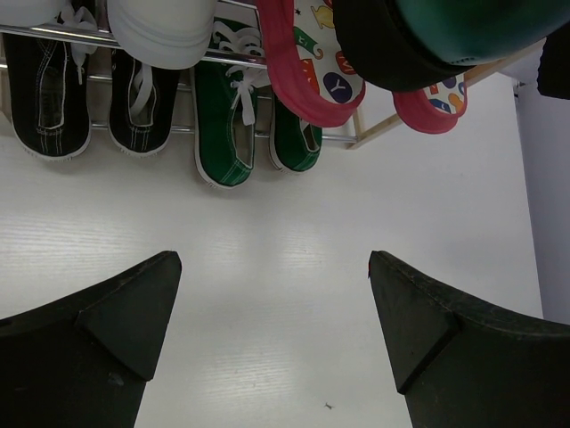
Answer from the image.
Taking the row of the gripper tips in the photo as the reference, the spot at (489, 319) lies below it.
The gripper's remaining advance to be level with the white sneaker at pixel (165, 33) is 16 cm.
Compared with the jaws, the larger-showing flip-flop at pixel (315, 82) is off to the right.
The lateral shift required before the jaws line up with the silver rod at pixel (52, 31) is 15 cm to the left.
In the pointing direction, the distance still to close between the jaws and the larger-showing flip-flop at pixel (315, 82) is 17 cm.
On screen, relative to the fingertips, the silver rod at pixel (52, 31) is higher.
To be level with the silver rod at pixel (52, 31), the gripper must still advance 16 cm.
